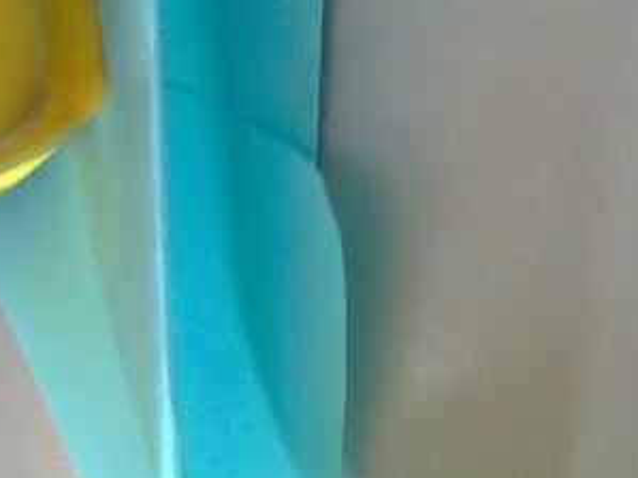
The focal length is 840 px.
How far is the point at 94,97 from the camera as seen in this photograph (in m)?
0.087

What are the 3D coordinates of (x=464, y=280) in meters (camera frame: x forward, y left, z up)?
(0.078, -0.013, -0.004)

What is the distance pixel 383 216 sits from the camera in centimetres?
8.3

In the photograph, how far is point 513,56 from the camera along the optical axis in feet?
0.233

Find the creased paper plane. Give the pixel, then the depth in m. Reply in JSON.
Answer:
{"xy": [248, 278], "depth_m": 0.090}

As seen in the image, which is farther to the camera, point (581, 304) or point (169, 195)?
point (169, 195)

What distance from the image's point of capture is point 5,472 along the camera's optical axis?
160 millimetres

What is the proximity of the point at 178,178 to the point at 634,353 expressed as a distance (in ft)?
0.159

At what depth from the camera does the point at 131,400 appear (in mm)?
117

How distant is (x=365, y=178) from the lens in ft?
0.274

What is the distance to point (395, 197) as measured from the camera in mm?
81

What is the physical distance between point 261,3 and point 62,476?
96 mm

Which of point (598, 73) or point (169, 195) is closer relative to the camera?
point (598, 73)

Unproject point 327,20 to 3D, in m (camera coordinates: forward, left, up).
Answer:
(0.083, -0.001, 0.021)

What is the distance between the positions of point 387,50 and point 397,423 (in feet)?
0.120

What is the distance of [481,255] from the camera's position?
0.250 feet
